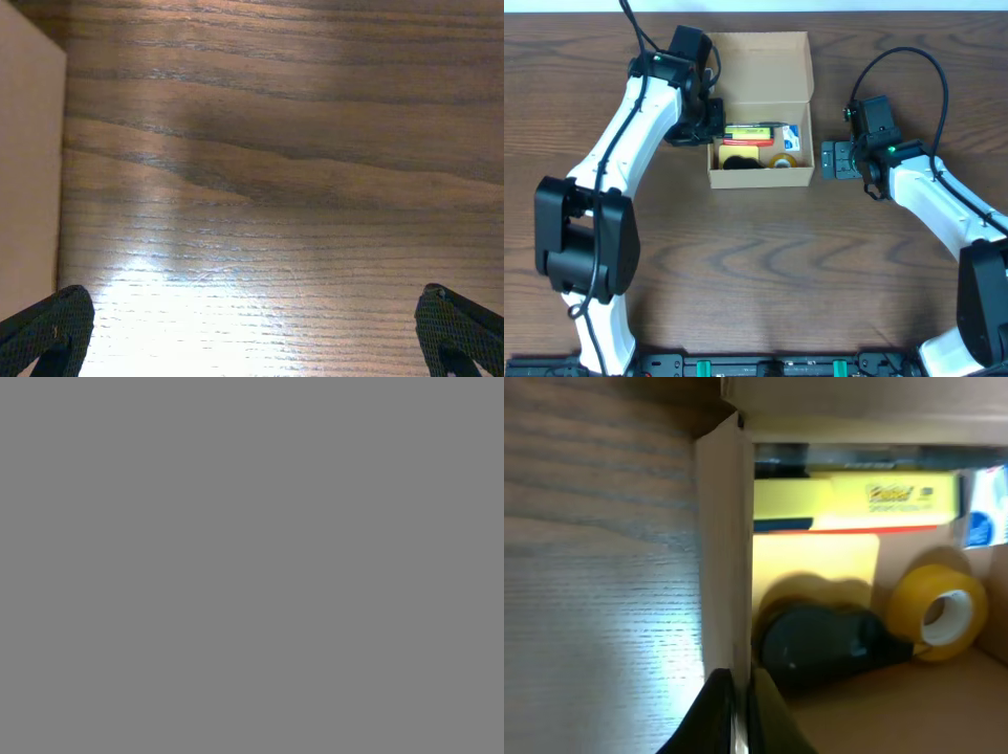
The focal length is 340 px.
[request] Tell me the distance between the camera and the tape roll at pixel (x=940, y=613).
A) 8.5in
B) 5.9in
[reply] A
[request] Is distance camera to the surface at (x=829, y=513) smaller than 3in?
A) No
B) Yes
[reply] A
[request] Farther one, the surface at (x=843, y=526) or the surface at (x=1005, y=631)?
A) the surface at (x=1005, y=631)
B) the surface at (x=843, y=526)
[reply] A
[request] Depth reading at the surface at (x=805, y=471)?
A) 3.3in
B) 6.4in
[reply] B
[request] Looking at this photo, what's the depth of the surface at (x=871, y=586)?
A) 5.7in
B) 7.9in
C) 11.2in
[reply] B
